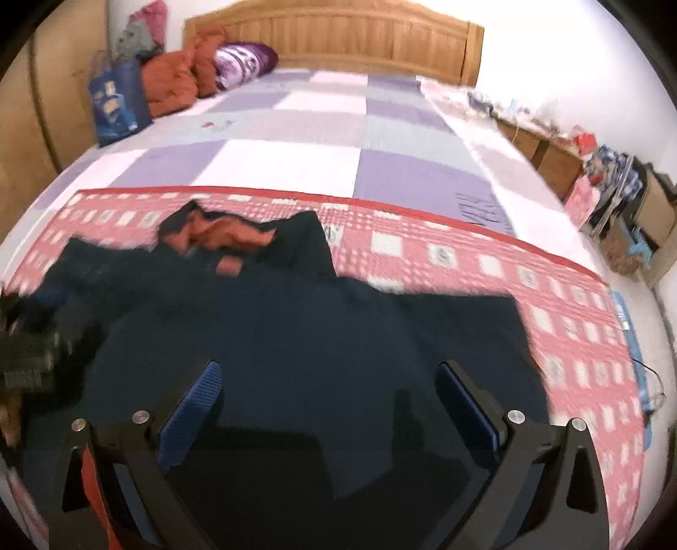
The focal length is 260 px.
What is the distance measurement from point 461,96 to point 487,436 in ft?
5.807

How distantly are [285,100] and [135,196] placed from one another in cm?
70.8

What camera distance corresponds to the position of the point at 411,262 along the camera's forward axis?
0.330 metres

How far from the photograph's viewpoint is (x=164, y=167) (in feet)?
1.610

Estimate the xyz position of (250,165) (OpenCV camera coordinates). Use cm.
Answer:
(-16.7, -25.0, 47.6)

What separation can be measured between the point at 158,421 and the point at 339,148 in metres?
0.593

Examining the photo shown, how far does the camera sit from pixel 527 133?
1045mm

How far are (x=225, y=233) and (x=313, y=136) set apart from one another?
1.360ft

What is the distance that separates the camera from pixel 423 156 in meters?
0.542

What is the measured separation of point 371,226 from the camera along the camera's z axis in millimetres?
367

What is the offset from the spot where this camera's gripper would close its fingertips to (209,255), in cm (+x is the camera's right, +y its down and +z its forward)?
(-14.4, -7.4, 15.2)

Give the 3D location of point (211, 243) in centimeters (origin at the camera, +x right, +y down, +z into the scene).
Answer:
(-15.4, -5.6, 30.6)

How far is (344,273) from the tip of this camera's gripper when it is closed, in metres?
0.191

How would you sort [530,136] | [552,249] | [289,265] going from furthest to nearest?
1. [530,136]
2. [552,249]
3. [289,265]

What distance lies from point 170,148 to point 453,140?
0.850m

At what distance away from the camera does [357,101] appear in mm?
824

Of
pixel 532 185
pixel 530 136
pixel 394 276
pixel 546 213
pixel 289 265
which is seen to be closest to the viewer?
pixel 289 265

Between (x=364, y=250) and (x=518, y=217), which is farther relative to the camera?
(x=518, y=217)

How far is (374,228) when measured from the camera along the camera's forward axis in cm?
36.4

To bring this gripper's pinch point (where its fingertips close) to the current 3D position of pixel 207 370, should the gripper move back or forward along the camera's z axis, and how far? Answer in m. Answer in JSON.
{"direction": "back", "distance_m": 0.035}

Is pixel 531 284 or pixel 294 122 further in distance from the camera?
pixel 294 122

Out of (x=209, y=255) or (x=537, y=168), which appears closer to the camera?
(x=209, y=255)

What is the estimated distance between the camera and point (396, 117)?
0.724 metres

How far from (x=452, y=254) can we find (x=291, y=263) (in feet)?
0.769

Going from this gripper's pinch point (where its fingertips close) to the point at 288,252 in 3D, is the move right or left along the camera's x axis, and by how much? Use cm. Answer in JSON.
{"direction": "left", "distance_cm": 4.4}

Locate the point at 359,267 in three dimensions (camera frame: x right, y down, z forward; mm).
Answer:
(33, -24, 318)

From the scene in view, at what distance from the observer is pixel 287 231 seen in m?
0.266
